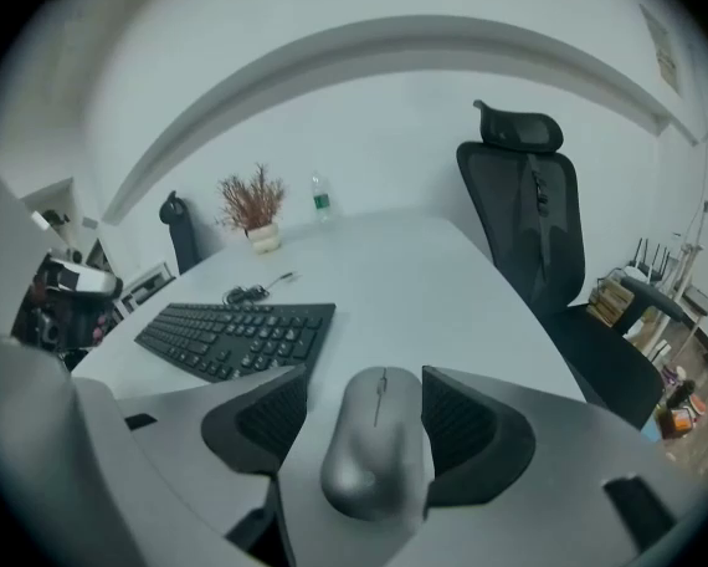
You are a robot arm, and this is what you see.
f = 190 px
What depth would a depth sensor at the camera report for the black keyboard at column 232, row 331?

around 22.7 centimetres

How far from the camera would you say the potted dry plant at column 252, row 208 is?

around 50.7 centimetres

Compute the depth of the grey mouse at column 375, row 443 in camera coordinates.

around 10.1 centimetres

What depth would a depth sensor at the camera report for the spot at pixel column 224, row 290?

around 39.6 centimetres

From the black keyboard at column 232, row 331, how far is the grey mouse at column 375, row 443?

around 22.0 centimetres

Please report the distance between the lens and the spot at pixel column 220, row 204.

around 91.6 centimetres

